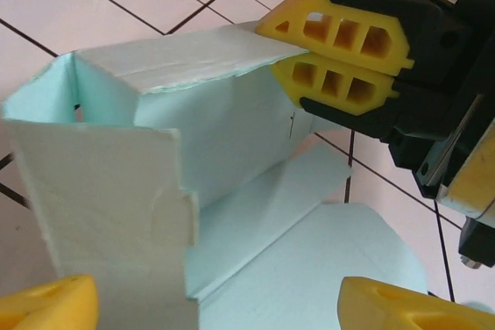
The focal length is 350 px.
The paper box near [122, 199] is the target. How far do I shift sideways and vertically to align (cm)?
The planar move that aligns the end effector with the paper box near [122, 199] is 2.3cm left and 2.9cm up.
